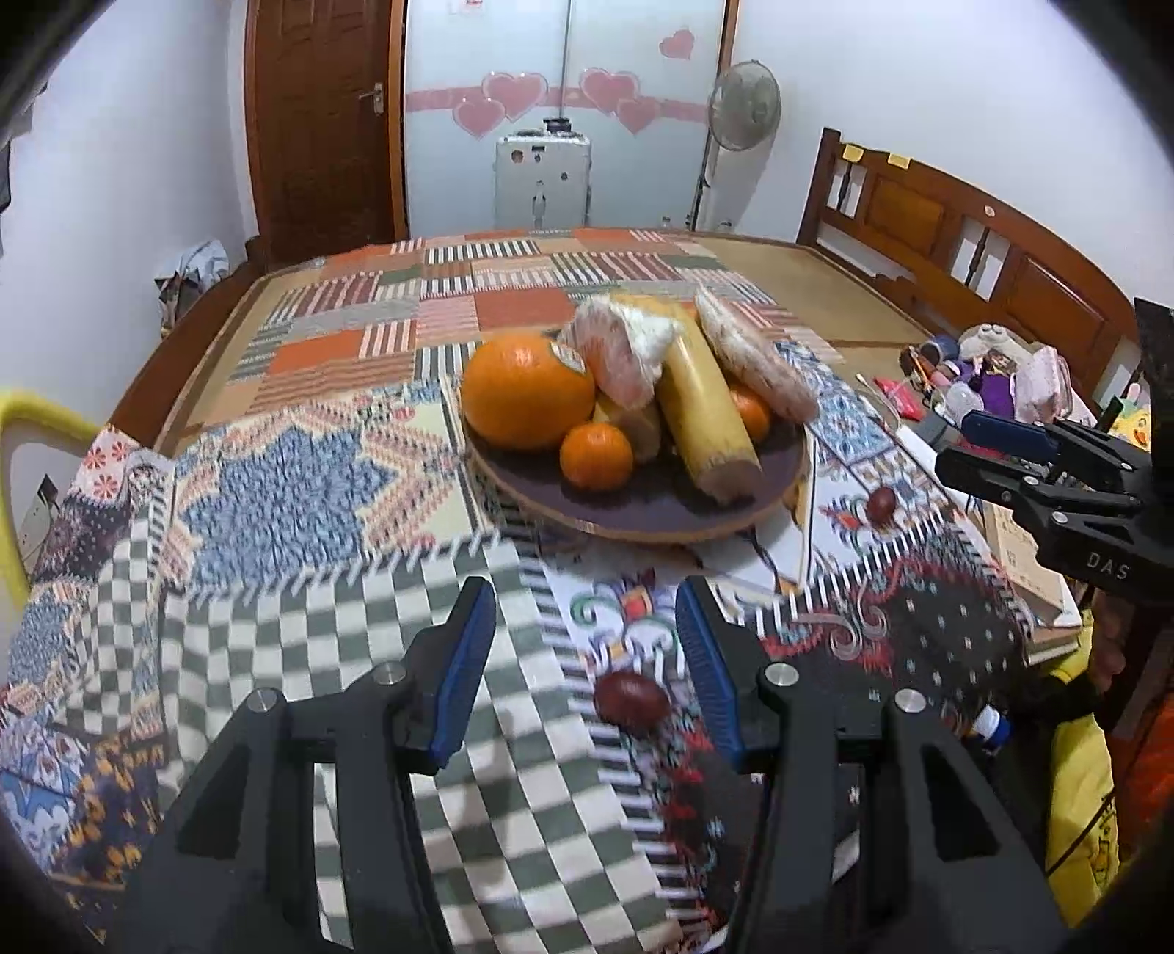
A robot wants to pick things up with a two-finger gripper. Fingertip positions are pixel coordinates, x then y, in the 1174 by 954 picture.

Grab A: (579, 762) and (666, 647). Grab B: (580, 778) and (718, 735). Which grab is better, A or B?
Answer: A

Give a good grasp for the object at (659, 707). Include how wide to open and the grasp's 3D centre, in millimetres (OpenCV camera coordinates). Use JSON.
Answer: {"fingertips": [[630, 652], [631, 757]], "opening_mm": 43, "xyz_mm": [15, 85, 151]}

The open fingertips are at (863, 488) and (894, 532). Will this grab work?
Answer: Yes

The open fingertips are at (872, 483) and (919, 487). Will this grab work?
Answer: No

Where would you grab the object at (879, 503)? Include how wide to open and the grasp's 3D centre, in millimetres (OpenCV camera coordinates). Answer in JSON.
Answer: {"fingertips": [[852, 489], [903, 529]], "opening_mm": 42, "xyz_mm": [174, 22, 231]}

